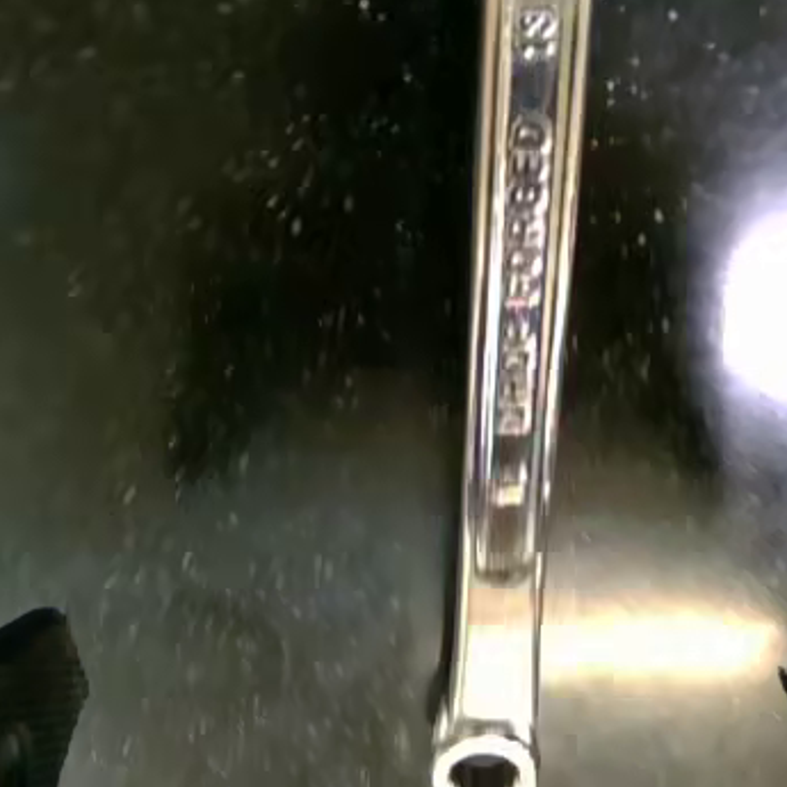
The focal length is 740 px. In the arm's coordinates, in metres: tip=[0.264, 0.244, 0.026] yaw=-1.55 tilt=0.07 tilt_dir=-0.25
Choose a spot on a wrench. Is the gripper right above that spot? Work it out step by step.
Wrench: pixel (514, 359)
Where the gripper would land: (423, 549)
Gap right in the picture ≈ 0.013 m
Gap up in the picture ≈ 0.035 m
Picture right, in the arm's axes = (cos(yaw), sin(yaw)) = (cos(-1.55), sin(-1.55)) = (0.021, -1.000)
Picture up, in the arm's axes = (-sin(yaw), cos(yaw)) = (1.000, 0.021)
Move = gap right × picture right + gap up × picture up = 0.013 × (0.021, -1.000) + 0.035 × (1.000, 0.021) = (0.035, -0.012) m
New position = tip + move = (0.264, 0.244) + (0.035, -0.012) = (0.299, 0.232) m
Distance to move = √(0.035² + (-0.012)²) = 0.037 m
Lined up (within 0.02 m)? 0.037 ≥ 0.02, so no
